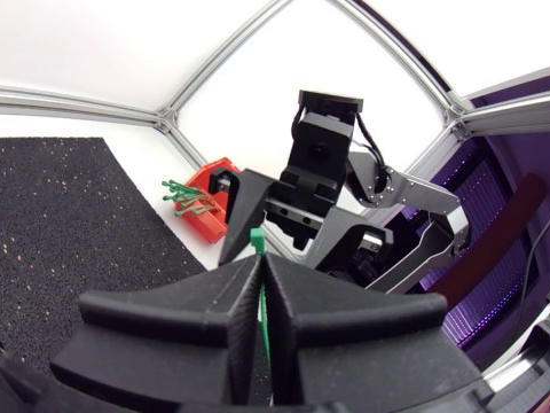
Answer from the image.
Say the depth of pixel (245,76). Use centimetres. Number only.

77.7

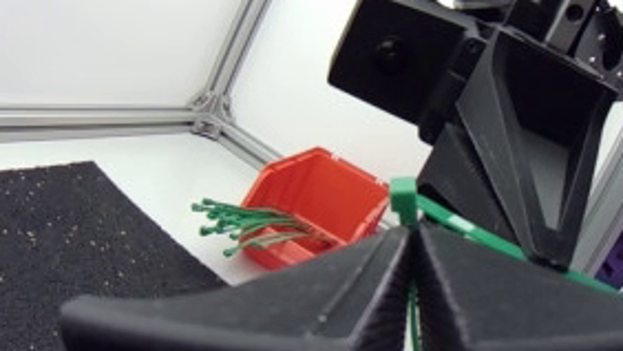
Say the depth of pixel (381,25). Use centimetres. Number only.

18.9

